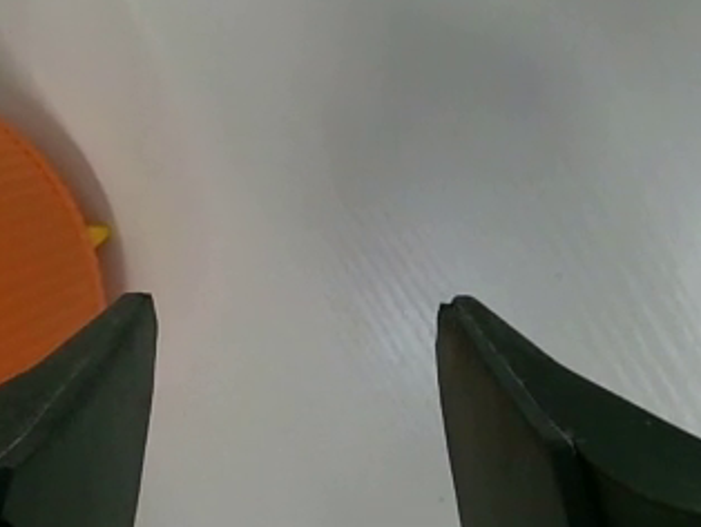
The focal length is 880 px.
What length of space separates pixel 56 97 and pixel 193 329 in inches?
3.80

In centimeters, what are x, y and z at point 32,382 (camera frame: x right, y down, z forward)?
(-3.8, 1.4, 10.4)

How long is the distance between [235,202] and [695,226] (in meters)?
0.142

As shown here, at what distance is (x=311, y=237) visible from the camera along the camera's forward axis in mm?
287

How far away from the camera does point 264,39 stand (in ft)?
0.898

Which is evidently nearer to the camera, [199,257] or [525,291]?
[525,291]

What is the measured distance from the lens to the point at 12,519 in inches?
3.04

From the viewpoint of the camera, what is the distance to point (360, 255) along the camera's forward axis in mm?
283

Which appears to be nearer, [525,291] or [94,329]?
[94,329]

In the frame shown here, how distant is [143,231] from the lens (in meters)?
0.310

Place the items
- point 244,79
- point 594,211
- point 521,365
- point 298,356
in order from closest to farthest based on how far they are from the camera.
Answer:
point 521,365, point 594,211, point 244,79, point 298,356

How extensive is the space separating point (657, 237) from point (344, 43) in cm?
10.7

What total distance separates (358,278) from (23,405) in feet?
0.634

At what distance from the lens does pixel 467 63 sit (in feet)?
0.833

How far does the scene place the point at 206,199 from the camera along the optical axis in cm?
29.7

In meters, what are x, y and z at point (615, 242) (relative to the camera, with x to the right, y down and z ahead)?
(0.075, -0.006, 0.254)

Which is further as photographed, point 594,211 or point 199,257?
point 199,257

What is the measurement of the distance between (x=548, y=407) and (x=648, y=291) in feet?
0.556

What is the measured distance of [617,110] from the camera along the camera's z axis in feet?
0.798

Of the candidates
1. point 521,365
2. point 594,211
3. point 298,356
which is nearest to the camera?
point 521,365

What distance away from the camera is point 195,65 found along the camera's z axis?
0.285 metres

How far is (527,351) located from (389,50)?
163mm

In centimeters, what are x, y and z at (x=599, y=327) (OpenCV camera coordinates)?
(7.2, 1.8, 26.2)
